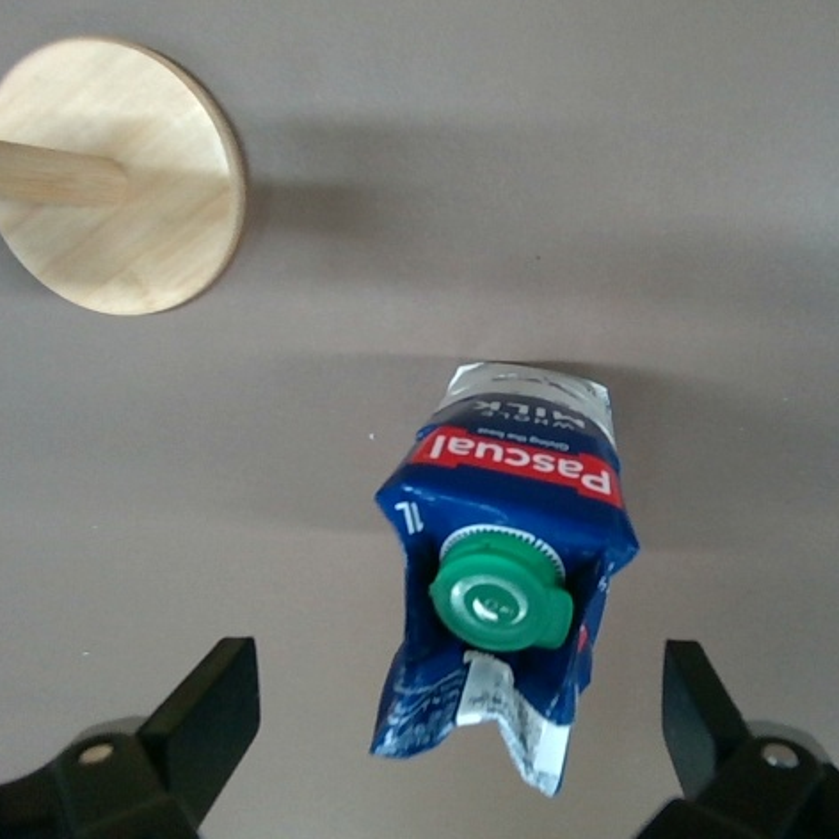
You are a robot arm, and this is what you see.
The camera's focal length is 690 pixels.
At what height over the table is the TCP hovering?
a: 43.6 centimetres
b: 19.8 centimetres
b

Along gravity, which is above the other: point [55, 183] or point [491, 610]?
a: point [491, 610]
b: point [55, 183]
a

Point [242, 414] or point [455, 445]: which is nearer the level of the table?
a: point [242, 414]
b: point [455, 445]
a

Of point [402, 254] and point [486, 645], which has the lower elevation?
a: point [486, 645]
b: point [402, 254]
b

